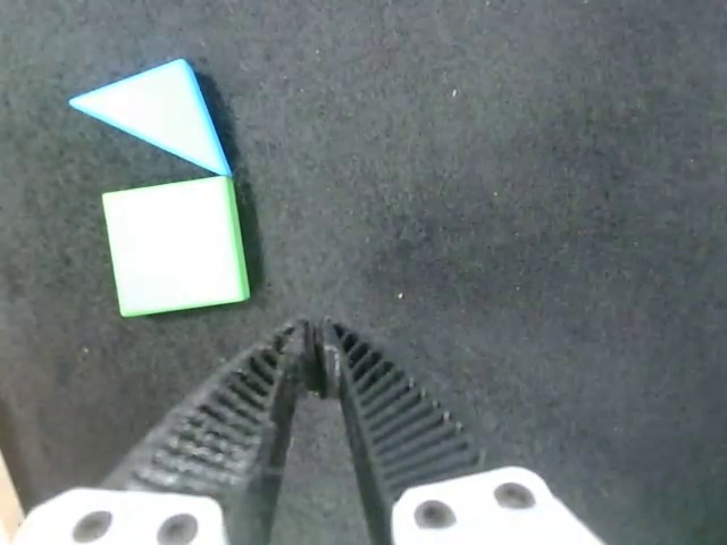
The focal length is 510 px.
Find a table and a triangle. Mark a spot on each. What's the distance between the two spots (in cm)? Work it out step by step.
Table: at (511, 172), depth ≈ 14.6 cm
Triangle: at (155, 108), depth ≈ 14.1 cm
Offset in the image plane ≈ 10.0 cm
Depth offset = 14.6 - 14.1 = 0.5 cm
Straight-line distance = √(offset in the image plane² + depth offset²) = √(10.0² + 0.5²) = 10.0 cm
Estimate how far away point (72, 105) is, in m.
0.151
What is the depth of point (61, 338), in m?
0.155
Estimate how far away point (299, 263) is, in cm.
15.0
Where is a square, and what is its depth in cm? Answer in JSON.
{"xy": [176, 244], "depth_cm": 14.3}
